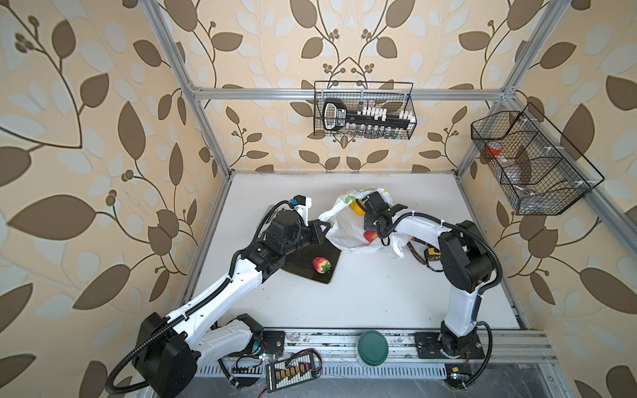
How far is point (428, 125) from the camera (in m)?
1.05
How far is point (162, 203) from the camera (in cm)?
81.2
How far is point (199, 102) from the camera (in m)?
0.97
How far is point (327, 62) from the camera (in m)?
0.87
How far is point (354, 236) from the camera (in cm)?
101.3
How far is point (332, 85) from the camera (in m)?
0.93
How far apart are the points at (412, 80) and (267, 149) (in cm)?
68.3
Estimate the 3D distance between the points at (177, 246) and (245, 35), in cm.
76.7
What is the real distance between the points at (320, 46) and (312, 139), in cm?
38.2
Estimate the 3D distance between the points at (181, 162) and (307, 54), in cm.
61.1
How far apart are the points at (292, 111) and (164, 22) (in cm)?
48.8
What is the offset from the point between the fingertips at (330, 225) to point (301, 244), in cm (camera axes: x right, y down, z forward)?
-7.9, 3.7, -11.6
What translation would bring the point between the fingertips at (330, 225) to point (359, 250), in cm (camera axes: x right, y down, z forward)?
10.4, 10.0, 10.1
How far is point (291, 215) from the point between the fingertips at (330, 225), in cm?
20.1
